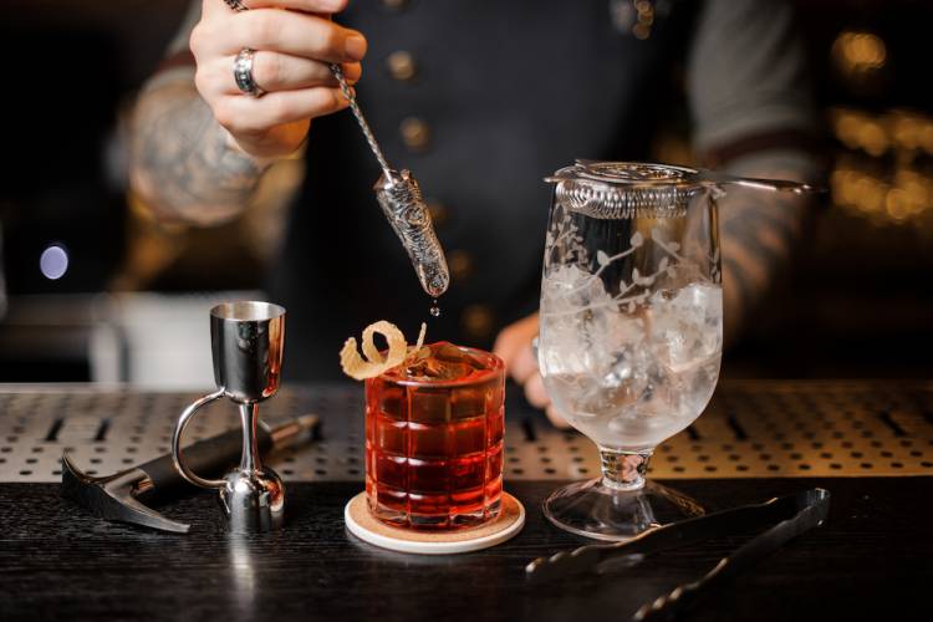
**Question:** Sanity check: how long is the orange peel garnish located at column 373, row 352 really?
Options: 5.1 centimetres | 3.2 centimetres
**Answer:** 5.1 centimetres

**Question:** Compute the real length of the jigger stand located at column 246, row 387.
Options: 29.3 centimetres | 12.9 centimetres | 44.2 centimetres | 19.4 centimetres
**Answer:** 12.9 centimetres

**Question:** Does a 6 centimetres opening suffice to grasp the orange peel garnish located at column 373, row 352 across its width?
Options: Yes | No
**Answer:** Yes

